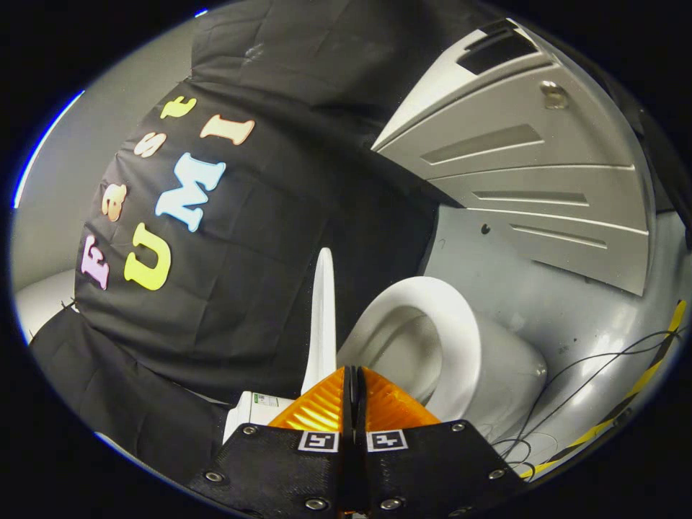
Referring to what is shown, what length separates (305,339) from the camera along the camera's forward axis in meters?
1.05

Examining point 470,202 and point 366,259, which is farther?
point 366,259

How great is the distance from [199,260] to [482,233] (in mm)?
1237

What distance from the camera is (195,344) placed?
0.90 m

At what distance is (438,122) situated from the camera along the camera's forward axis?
0.21 metres

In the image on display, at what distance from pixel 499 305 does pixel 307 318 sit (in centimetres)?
80.7

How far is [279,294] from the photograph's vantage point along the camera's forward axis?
3.335ft

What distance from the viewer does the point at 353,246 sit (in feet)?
3.62

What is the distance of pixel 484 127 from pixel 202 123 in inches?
52.14

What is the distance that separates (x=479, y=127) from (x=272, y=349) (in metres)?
1.16

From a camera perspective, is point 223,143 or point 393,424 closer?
point 393,424

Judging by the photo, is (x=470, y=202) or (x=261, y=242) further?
(x=261, y=242)

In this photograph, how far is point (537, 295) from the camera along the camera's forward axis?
0.53m

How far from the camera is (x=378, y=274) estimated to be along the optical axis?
1140mm

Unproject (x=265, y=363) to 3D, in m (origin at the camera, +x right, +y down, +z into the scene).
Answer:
(-0.396, 0.574, 0.997)

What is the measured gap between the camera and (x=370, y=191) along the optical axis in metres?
1.12

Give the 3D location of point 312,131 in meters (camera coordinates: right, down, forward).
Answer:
(-0.170, -0.727, 1.003)
